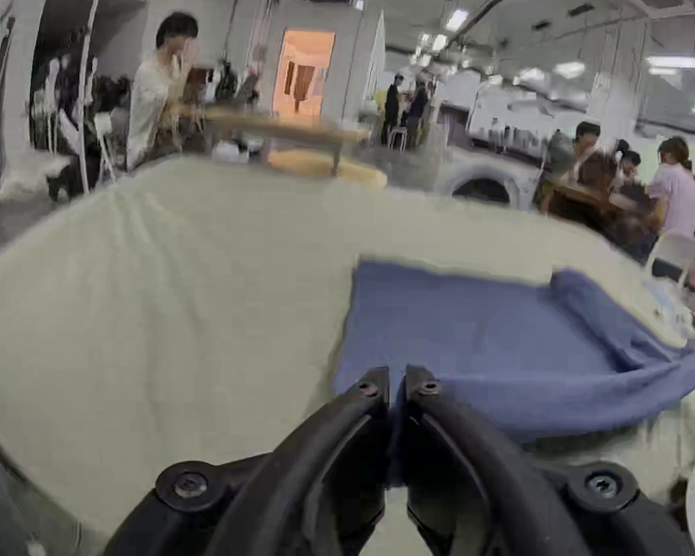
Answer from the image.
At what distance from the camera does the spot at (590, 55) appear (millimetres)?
about 3620 mm

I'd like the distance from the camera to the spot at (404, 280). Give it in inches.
about 18.4 in

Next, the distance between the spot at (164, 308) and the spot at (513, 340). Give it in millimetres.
about 490 mm

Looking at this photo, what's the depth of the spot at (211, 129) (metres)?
about 1.314 m

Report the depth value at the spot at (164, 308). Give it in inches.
about 13.1 in

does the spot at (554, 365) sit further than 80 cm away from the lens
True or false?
false

